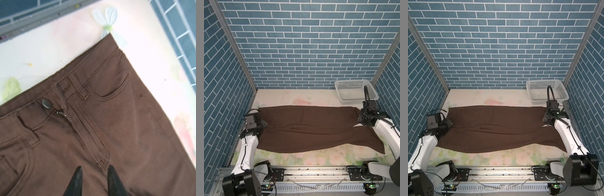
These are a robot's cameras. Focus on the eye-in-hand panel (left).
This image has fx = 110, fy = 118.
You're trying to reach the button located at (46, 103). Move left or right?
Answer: Left
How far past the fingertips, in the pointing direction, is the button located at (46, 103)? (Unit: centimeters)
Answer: Roughly 11.2 cm
